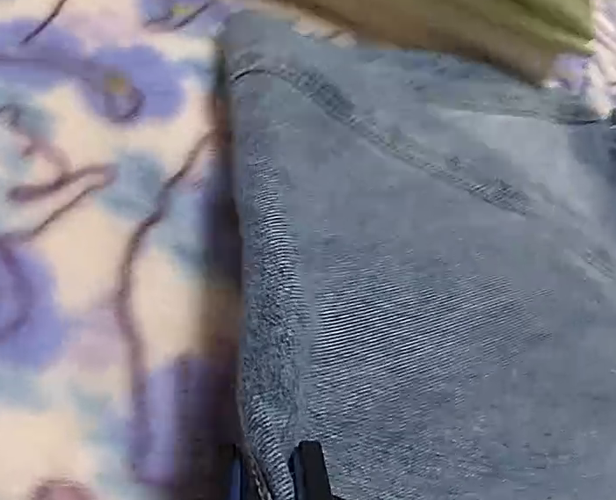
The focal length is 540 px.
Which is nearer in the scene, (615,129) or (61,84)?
(61,84)

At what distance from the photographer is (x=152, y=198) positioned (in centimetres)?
15.7

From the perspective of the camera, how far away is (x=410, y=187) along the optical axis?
0.203m

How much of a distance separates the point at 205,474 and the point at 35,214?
8.4 cm

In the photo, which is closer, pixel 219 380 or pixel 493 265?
pixel 219 380

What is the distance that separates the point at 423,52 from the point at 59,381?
0.224 meters

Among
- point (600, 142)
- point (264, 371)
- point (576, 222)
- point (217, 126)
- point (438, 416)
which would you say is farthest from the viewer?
point (600, 142)

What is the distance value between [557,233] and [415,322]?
11.3 centimetres

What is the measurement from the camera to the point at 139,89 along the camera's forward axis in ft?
0.582

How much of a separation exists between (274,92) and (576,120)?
0.652 feet

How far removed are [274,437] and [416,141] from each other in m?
0.146

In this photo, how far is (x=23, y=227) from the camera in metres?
0.133

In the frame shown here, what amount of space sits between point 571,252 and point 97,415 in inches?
8.30

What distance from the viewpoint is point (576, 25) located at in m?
0.246

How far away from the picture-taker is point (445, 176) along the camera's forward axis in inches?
8.66

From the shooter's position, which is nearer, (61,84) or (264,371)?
(264,371)

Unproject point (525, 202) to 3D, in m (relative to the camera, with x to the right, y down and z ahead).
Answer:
(0.101, -0.024, 0.240)

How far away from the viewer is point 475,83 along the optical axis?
26.2cm

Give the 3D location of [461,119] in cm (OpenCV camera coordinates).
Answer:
(7.5, -6.4, 25.2)

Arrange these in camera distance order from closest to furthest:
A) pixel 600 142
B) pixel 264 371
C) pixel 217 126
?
pixel 264 371
pixel 217 126
pixel 600 142

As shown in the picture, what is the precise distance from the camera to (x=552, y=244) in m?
0.229

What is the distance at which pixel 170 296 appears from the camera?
0.473ft

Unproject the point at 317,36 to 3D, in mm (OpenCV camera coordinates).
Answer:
(6, -102, 246)
